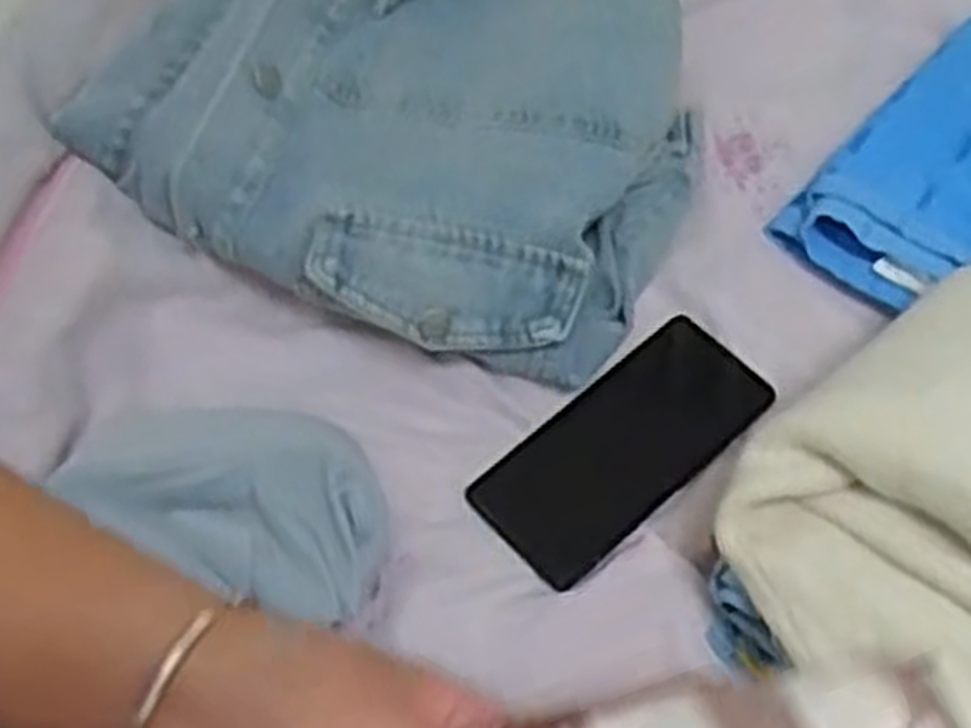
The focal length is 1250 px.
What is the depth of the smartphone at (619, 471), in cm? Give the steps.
Edges: (510, 547), (727, 348)
Actual size across the line of sight ~ 15.8 cm
Size in pixels = sqrt((727 - 510)**2 + (547 - 348)**2) = 294 px
Distance = focal length * actual size / size in pixels = 1250 * 15.8 / 294 = 67.2 cm
